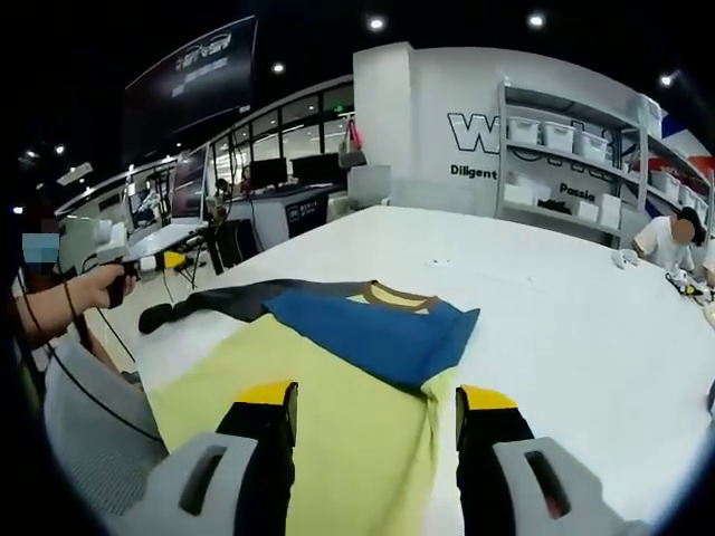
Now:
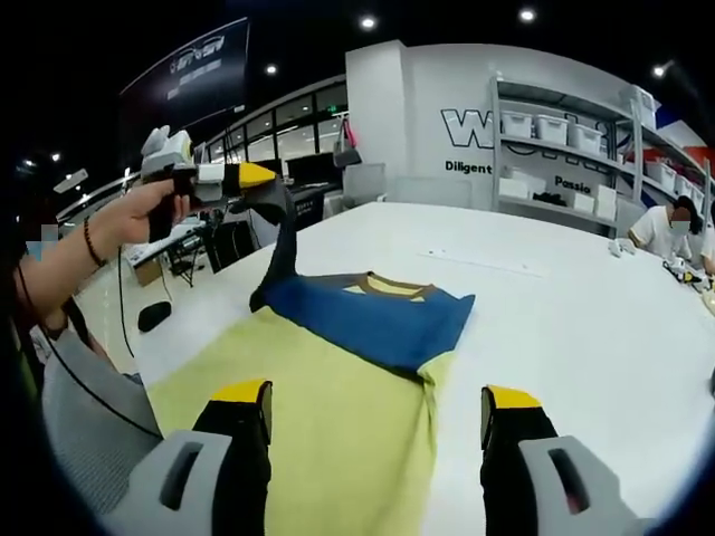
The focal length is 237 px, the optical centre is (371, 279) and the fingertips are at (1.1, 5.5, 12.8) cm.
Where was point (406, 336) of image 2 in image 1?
[409, 350]
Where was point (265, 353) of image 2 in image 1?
[268, 363]
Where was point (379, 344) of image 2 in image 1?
[383, 358]
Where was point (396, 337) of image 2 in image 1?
[399, 351]
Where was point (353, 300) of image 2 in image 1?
[357, 311]
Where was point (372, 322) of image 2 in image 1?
[376, 334]
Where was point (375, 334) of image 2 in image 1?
[379, 347]
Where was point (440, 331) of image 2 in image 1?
[444, 345]
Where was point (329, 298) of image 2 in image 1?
[332, 307]
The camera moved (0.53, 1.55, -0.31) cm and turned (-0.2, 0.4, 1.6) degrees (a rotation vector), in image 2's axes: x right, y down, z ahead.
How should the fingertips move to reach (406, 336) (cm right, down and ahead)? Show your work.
Same point in image 1: (409, 350)
Lens distortion: too large to triangulate
Estimated depth ≈ 29.1 cm
Right of the camera ≈ 4.4 cm
Down from the camera ≈ 7.2 cm
From the fingertips = (right, down, depth) − fingertips = (4.4, 7.2, 29.1) − (1.1, 5.5, 12.8) = (3.3, 1.7, 16.3) cm
Between the fingers? no
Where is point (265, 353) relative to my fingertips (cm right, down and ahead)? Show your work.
Same point in image 1: (268, 363)
Lens distortion: too large to triangulate
Estimated depth ≈ 27.9 cm
Right of the camera ≈ -14.0 cm
Down from the camera ≈ 9.7 cm
From the fingertips = (right, down, depth) − fingertips = (-14.0, 9.7, 27.9) − (1.1, 5.5, 12.8) = (-15.1, 4.2, 15.1) cm
Between the fingers? no
